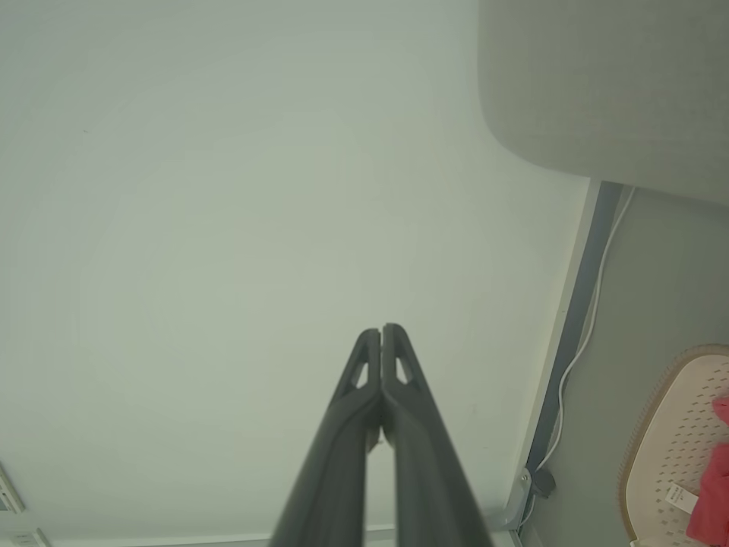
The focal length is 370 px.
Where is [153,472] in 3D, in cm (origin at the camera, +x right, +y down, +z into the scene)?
(-49.2, 46.2, 83.7)

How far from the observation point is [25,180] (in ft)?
1.953

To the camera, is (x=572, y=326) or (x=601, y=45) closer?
(x=601, y=45)

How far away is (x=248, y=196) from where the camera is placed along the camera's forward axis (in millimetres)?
643

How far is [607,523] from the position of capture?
26.87 inches

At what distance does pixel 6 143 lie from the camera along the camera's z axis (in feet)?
1.879

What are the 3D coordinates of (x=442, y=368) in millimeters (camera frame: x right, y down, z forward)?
(171, 209, 808)

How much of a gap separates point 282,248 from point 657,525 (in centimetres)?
68.6

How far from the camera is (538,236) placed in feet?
2.349

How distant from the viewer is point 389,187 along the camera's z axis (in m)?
0.659

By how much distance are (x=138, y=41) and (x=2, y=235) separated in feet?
1.278

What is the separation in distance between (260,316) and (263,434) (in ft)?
0.989

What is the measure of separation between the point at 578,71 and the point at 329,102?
426 millimetres

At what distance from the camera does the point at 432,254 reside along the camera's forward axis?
0.710m

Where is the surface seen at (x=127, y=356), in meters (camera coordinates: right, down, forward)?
(-0.463, 0.162, 0.727)

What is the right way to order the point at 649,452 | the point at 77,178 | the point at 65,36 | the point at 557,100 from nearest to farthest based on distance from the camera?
the point at 557,100 → the point at 649,452 → the point at 65,36 → the point at 77,178

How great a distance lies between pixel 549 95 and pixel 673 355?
51.0cm

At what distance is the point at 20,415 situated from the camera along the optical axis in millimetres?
751

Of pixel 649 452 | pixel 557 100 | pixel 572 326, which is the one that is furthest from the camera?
pixel 572 326

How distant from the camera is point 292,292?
2.341 feet

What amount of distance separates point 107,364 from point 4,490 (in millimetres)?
479

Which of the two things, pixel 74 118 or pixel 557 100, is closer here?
pixel 557 100

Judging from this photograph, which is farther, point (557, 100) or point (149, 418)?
point (149, 418)
